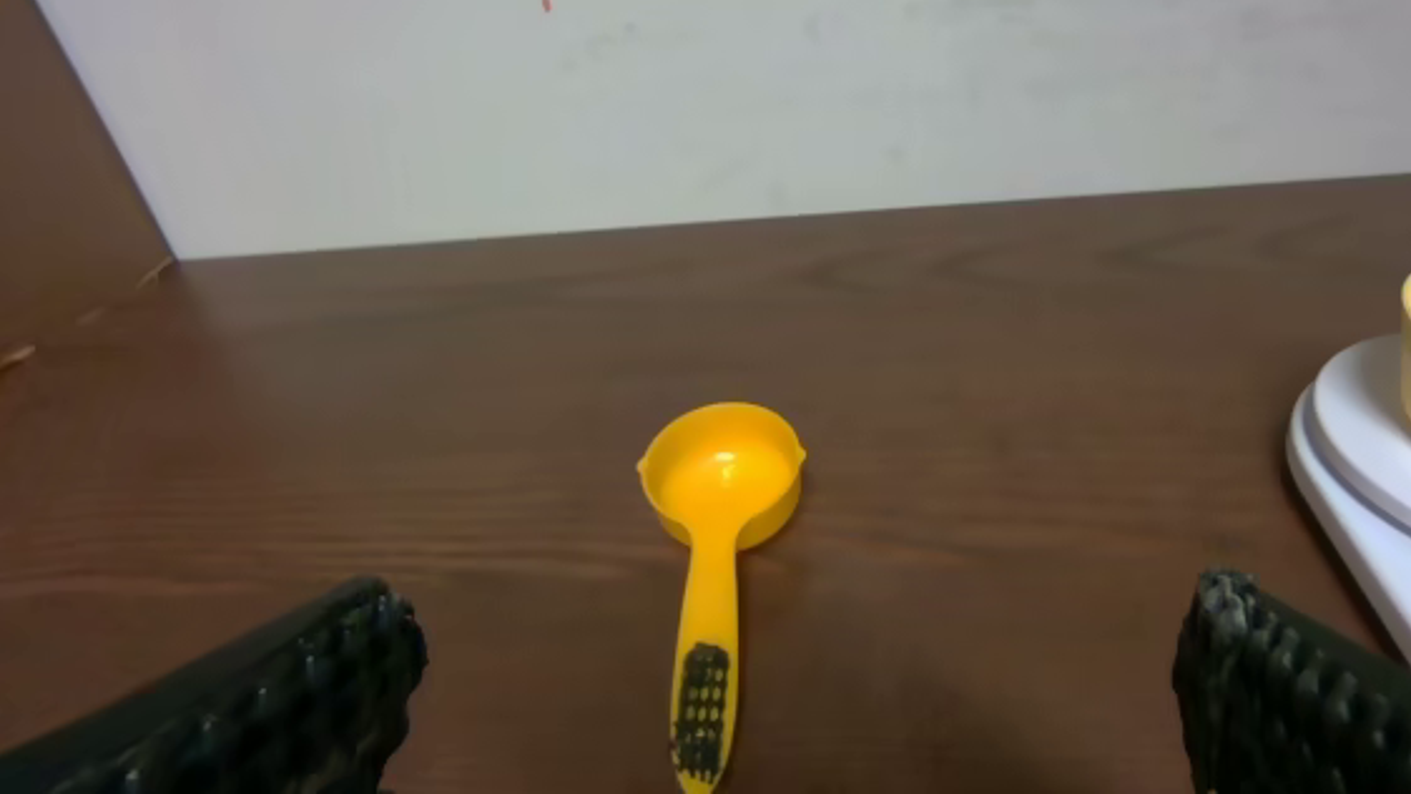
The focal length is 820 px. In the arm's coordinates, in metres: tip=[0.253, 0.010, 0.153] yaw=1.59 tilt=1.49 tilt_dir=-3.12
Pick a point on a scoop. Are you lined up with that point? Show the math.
Scoop: at (711, 569)
Going straight down, the gripper lands: below the picture
Offset right in the picture ≈ -0.045 m
Offset up in the picture ≈ 0.151 m
Picture right, in the arm's axes = (cos(yaw), sin(yaw)) = (cos(1.59), sin(1.59)) = (-0.019, 1.000)
Picture up, in the arm's axes = (-sin(yaw), cos(yaw)) = (-1.000, -0.019)
Move = offset right × picture right + offset up × picture up = -0.045 × (-0.019, 1.000) + 0.151 × (-1.000, -0.019) = (-0.150, -0.048) m
Target = tip + move = (0.253, 0.010) + (-0.150, -0.048) = (0.103, -0.038) m
Length of the move = √((-0.150)² + (-0.048)²) = 0.157 m
Lined up (within 0.02 m)? 0.157 ≥ 0.02, so no
